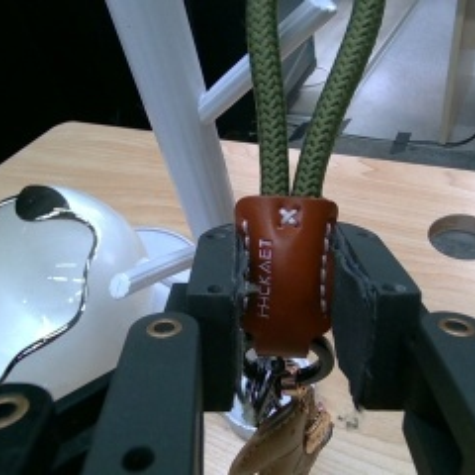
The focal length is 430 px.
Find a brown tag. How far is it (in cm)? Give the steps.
Position in the image: (284, 222)
Edges: (286, 196), (286, 355)
Size in pixels = 355 − 196 = 159 px
True size ≈ 3.6 cm
Distance from the camera = focal length × true size / size in pixels = 430 × 3.6 / 159 = 9.7 cm
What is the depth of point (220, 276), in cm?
8.2
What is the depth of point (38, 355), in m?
0.209
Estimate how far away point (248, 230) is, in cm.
9.9
